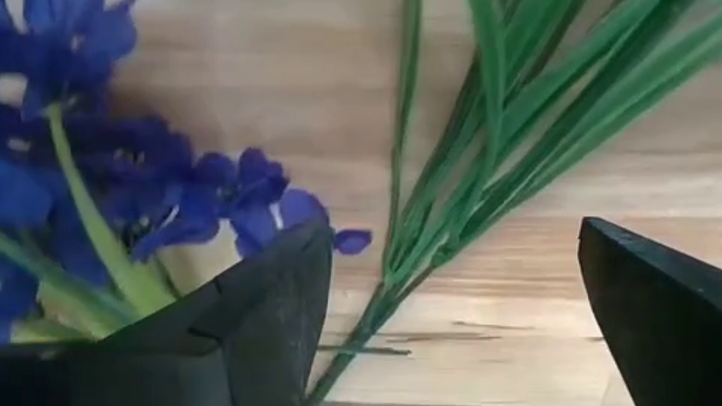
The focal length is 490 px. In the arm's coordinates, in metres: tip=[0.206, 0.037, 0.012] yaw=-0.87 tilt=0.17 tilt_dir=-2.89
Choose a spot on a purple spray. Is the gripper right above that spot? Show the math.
Purple spray: pixel (69, 166)
Going straight down, the gripper lands at: (463, 167)
Gap right in the image: about -0.085 m
Gap up in the image: about 0.015 m
Image right, in the arm's axes = (cos(yaw), sin(yaw)) = (cos(-0.87), sin(-0.87)) = (0.645, -0.764)
Image up, in the arm's axes = (-sin(yaw), cos(yaw)) = (0.764, 0.645)
Move = gap right * image right + gap up * image up = -0.085 * (0.645, -0.764) + 0.015 * (0.764, 0.645) = (-0.043, 0.075) m
Target = tip + move = (0.206, 0.037) + (-0.043, 0.075) = (0.163, 0.112) m
Distance to move = sqrt((-0.043)^2 + 0.075^2) = 0.086 m
Lined up (within 0.02 m)? 0.086 >= 0.02, so no
